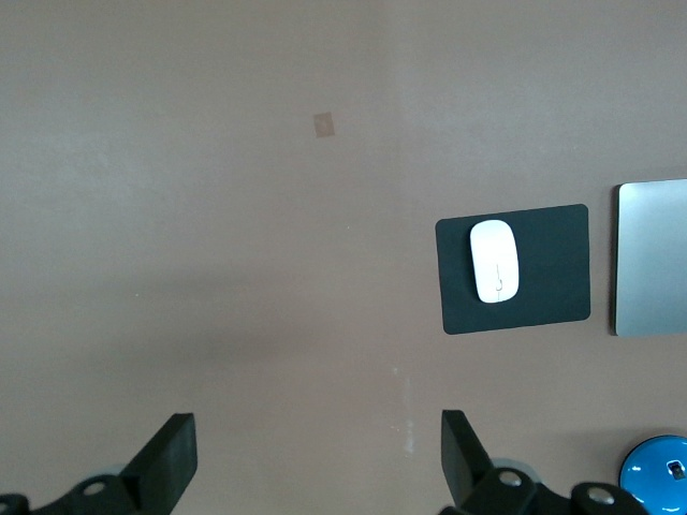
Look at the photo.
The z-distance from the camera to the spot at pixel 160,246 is 564 mm.
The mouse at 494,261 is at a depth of 550 mm.
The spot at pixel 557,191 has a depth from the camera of 551 mm.
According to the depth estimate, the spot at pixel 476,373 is 595 mm from the camera.
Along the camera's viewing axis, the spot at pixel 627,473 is 610 mm out.
